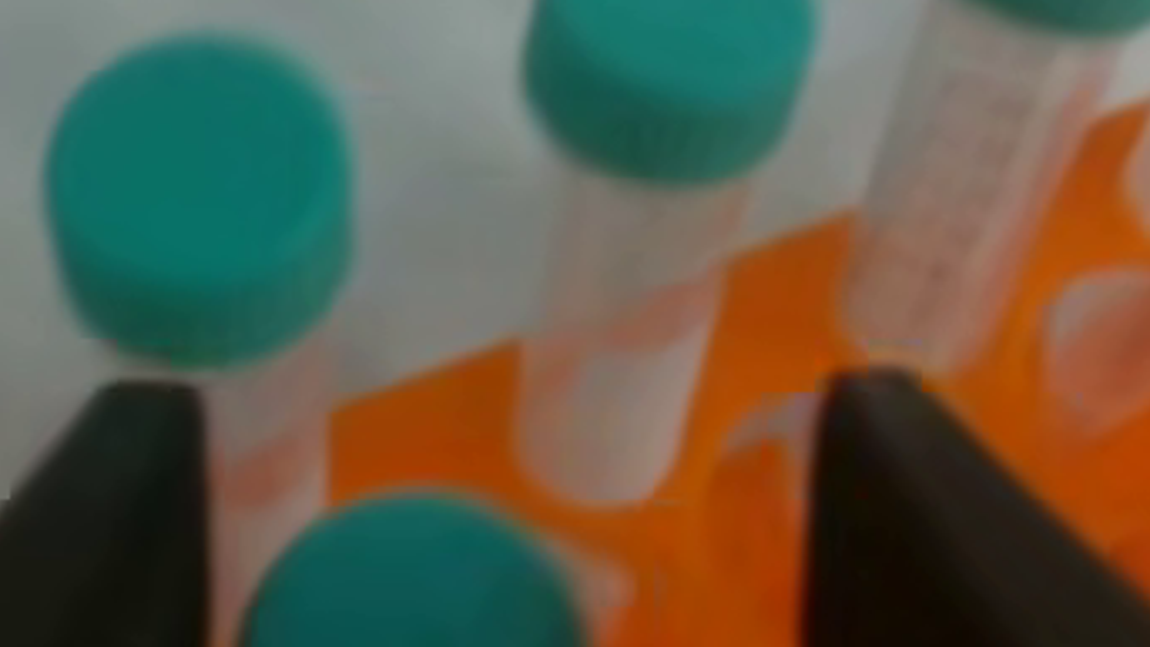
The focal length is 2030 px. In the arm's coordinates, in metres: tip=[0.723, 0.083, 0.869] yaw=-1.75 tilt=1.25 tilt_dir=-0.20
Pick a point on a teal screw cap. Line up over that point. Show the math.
Teal screw cap: at (196, 169)
Spot straight below the gripper: below the image
Gap right in the image ≈ -0.024 m
Gap up in the image ≈ 0.048 m
Image right, in the arm's axes = (cos(yaw), sin(yaw)) = (cos(-1.75), sin(-1.75)) = (-0.178, -0.984)
Image up, in the arm's axes = (-sin(yaw), cos(yaw)) = (0.984, -0.178)
Move = gap right * image right + gap up * image up = -0.024 * (-0.178, -0.984) + 0.048 * (0.984, -0.178) = (0.052, 0.015) m
Goal = tip + move = (0.723, 0.083) + (0.052, 0.015) = (0.775, 0.098) m
Length of the move = sqrt(0.052^2 + 0.015^2) = 0.054 m
Already lined up (within 0.02 m)? 0.054 >= 0.02, so no
